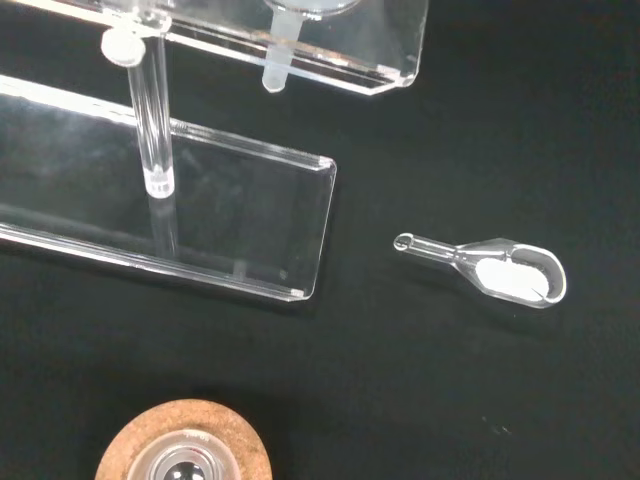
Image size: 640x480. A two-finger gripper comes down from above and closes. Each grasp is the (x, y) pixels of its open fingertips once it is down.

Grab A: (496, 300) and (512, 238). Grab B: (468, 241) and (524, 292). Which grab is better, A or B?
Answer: A

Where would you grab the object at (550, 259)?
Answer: [[496, 305], [510, 234]]

